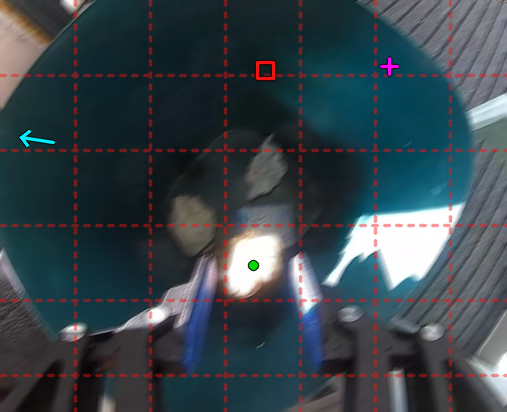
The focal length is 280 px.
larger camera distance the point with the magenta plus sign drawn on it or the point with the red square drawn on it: the point with the red square drawn on it
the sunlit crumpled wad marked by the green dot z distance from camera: 0.166 m
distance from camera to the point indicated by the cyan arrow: 0.130 m
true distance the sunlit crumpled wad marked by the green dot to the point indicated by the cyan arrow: 0.174 m
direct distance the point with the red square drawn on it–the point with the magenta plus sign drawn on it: 0.125 m
